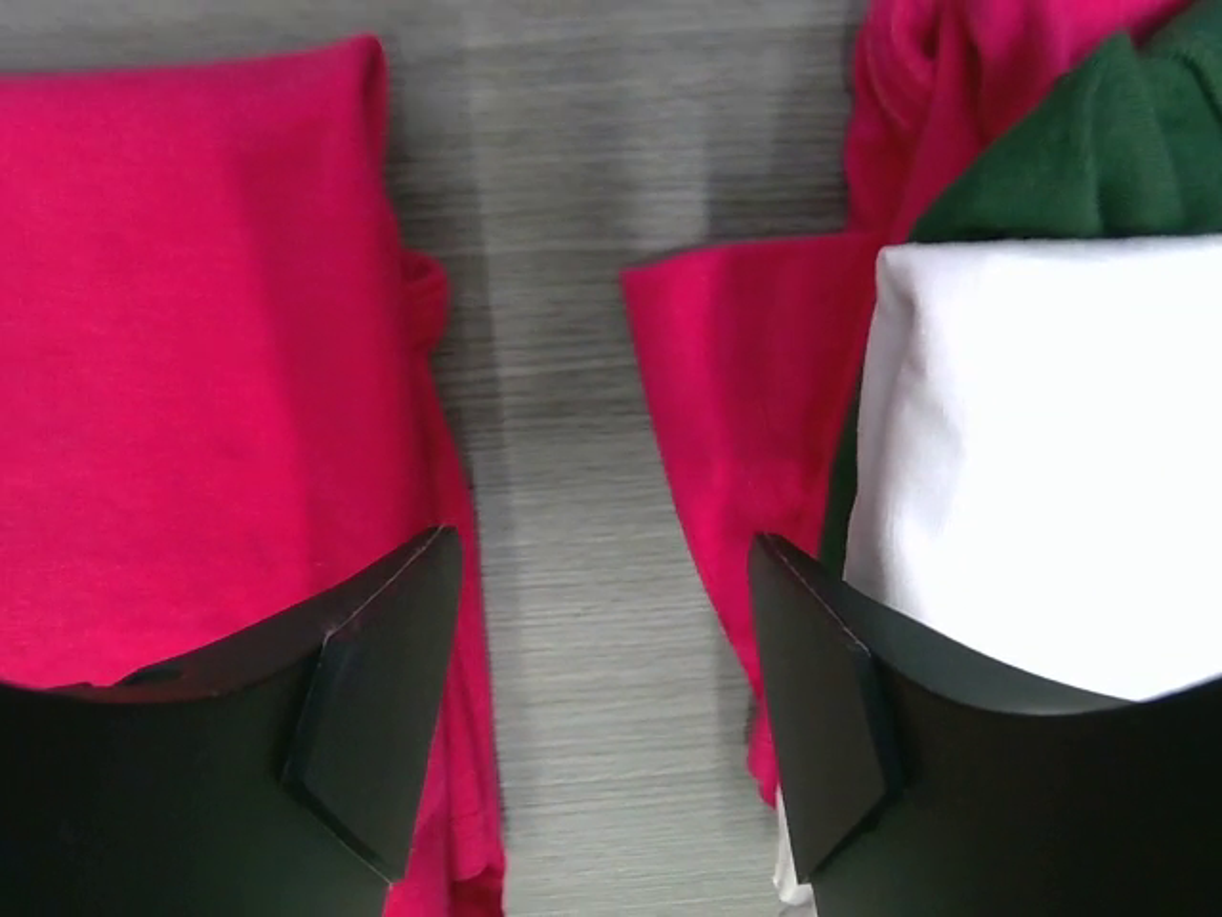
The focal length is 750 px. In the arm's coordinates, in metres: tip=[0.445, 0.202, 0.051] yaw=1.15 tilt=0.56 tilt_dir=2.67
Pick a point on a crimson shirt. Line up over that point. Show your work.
Crimson shirt: pixel (193, 344)
Spot straight below the gripper: (598, 493)
Offset right in the picture ≈ -0.077 m
Offset up in the picture ≈ 0.040 m
Picture right, in the arm's axes = (cos(yaw), sin(yaw)) = (cos(1.15), sin(1.15)) = (0.408, 0.913)
Picture up, in the arm's axes = (-sin(yaw), cos(yaw)) = (-0.913, 0.408)
Move = offset right × picture right + offset up × picture up = -0.077 × (0.408, 0.913) + 0.040 × (-0.913, 0.408) = (-0.068, -0.054) m
New position = tip + move = (0.445, 0.202) + (-0.068, -0.054) = (0.377, 0.148) m
Distance to move = √((-0.068)² + (-0.054)²) = 0.087 m
Lined up before moving (within 0.02 m)? 0.087 ≥ 0.02, so no
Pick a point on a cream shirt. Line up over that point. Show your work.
Cream shirt: pixel (1051, 461)
Spot straight below the gripper: (598, 493)
Offset right in the picture ≈ 0.068 m
Offset up in the picture ≈ 0.028 m
Picture right, in the arm's axes = (cos(yaw), sin(yaw)) = (cos(1.15), sin(1.15)) = (0.408, 0.913)
Picture up, in the arm's axes = (-sin(yaw), cos(yaw)) = (-0.913, 0.408)
Move = offset right × picture right + offset up × picture up = 0.068 × (0.408, 0.913) + 0.028 × (-0.913, 0.408) = (0.002, 0.074) m
New position = tip + move = (0.445, 0.202) + (0.002, 0.074) = (0.447, 0.276) m
Distance to move = √(0.002² + 0.074²) = 0.074 m
Lined up before moving (within 0.02 m)? 0.074 ≥ 0.02, so no
